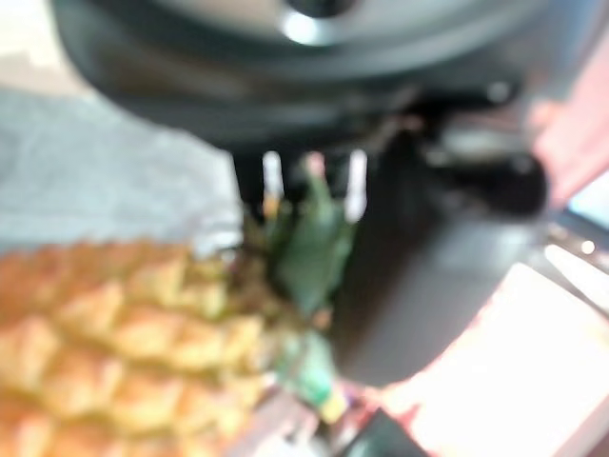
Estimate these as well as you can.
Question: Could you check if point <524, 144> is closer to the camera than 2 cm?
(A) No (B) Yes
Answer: A

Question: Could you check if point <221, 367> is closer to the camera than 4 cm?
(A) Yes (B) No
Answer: B

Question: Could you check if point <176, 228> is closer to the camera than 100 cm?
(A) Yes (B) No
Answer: A

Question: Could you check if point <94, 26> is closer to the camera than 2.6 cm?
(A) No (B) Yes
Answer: A

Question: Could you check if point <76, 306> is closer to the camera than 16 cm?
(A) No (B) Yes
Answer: B

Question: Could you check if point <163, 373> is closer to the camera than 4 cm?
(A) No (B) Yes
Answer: A

